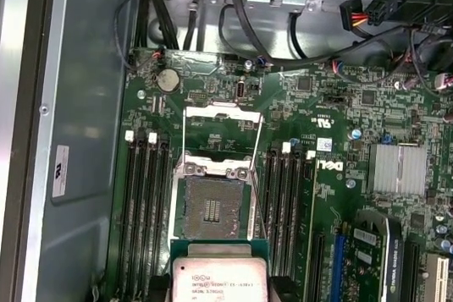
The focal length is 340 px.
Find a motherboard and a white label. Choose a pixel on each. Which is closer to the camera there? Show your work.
Motherboard: at (313, 163), depth ≈ 28.3 cm
White label: at (62, 157), depth ≈ 19.5 cm
Depths: 19.5 < 28.3
Closer to the camera: white label
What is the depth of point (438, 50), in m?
0.295
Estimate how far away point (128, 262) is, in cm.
30.2
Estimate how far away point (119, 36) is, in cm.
28.4
